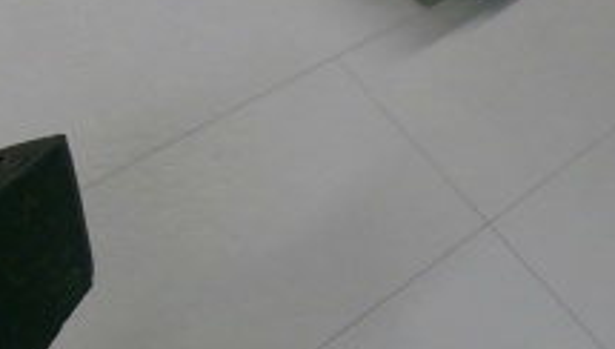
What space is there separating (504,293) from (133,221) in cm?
13.0

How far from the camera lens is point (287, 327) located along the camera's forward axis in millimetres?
199

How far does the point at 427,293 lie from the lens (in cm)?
20.7

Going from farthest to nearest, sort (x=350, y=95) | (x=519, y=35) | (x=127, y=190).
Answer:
(x=519, y=35) > (x=350, y=95) > (x=127, y=190)

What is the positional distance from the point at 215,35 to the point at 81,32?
0.172ft

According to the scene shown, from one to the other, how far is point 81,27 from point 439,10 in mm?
150

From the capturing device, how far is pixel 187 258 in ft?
0.685

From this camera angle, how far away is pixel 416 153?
0.236m

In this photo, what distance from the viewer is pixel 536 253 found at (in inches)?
8.56

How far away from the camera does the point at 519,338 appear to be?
200 mm

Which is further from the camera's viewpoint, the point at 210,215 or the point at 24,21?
the point at 24,21

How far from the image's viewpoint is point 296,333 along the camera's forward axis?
198 mm

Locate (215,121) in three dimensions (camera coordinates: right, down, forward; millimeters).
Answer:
(-34, -20, 238)

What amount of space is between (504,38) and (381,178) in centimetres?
9.4

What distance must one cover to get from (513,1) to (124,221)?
195mm

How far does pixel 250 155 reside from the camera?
231 millimetres

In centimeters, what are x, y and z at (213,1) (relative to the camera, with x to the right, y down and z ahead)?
(-3.9, -7.3, 27.0)

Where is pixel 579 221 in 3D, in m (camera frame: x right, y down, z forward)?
(0.102, 0.018, 0.225)

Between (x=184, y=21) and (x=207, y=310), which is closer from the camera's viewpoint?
(x=207, y=310)

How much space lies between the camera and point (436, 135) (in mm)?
241

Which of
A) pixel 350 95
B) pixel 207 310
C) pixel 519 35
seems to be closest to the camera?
pixel 207 310

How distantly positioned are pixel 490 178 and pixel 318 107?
7.2 cm

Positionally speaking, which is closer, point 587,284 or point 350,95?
point 587,284
